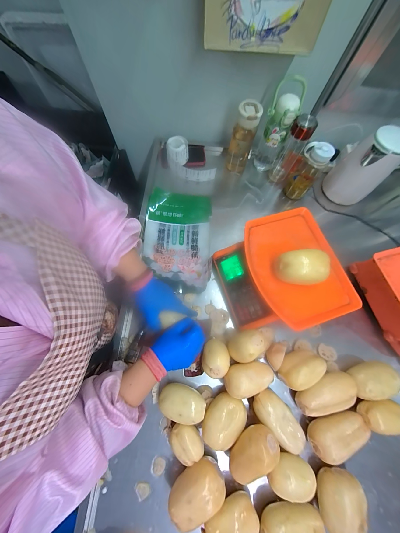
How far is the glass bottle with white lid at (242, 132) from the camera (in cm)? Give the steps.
Edges: (252, 99), (234, 173)
Actual size ≈ 25.5 cm
Size in pixels = √((252 − 234)² + (173 − 99)²) = 76 px
Focal length ≈ 180 px
Distance from the camera = focal length × actual size / size in pixels = 180 × 25.5 / 76 = 60.4 cm
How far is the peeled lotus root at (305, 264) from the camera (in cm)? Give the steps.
Edges: (273, 266), (330, 266)
Actual size ≈ 13.0 cm
Size in pixels = 330 − 273 = 57 px
Distance from the camera = focal length × actual size / size in pixels = 180 × 13.0 / 57 = 41.1 cm
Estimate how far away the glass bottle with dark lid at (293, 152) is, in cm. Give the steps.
Edges: (310, 114), (275, 183)
Actual size ≈ 26.0 cm
Size in pixels = √((310 − 275)² + (183 − 114)²) = 77 px
Distance from the camera = focal length × actual size / size in pixels = 180 × 26.0 / 77 = 60.8 cm
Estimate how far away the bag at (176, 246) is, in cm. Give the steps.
Edges: (189, 195), (189, 292)
Actual size ≈ 31.1 cm
Size in pixels = 292 − 195 = 97 px
Distance from the camera = focal length × actual size / size in pixels = 180 × 31.1 / 97 = 57.7 cm
